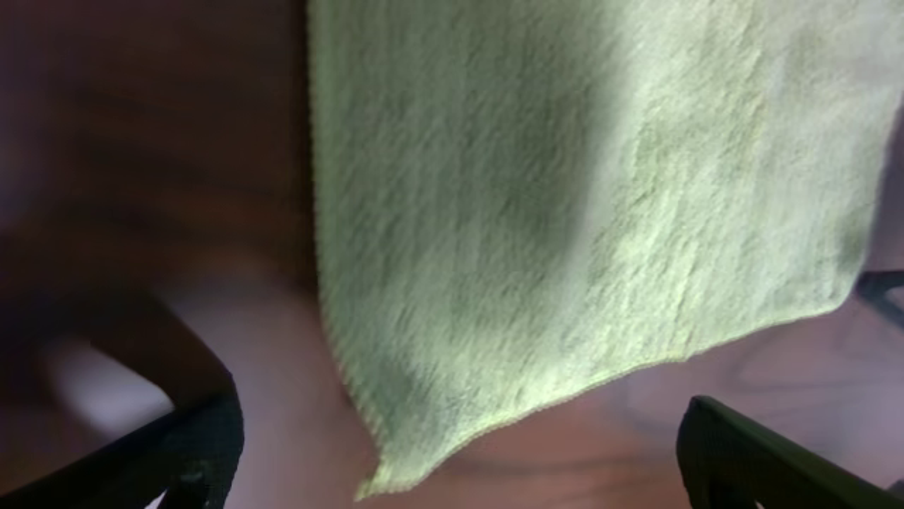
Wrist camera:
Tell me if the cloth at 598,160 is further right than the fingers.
Yep

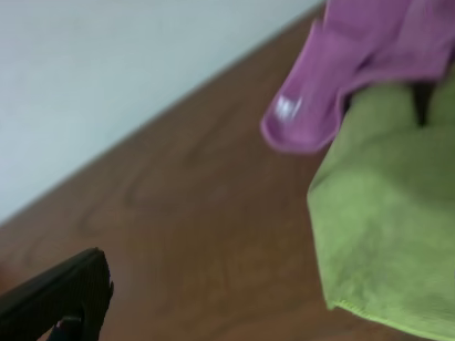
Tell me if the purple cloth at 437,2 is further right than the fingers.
Yep

